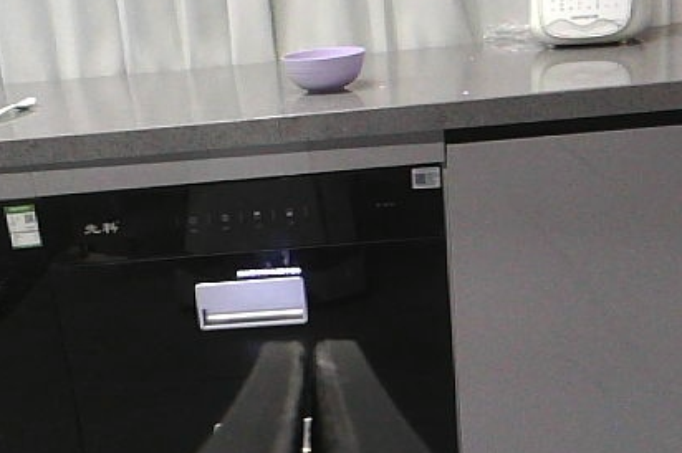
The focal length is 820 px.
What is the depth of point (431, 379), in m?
1.25
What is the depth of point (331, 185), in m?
1.16
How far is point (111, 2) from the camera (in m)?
1.74
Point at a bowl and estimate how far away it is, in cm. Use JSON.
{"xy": [325, 66], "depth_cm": 122.3}
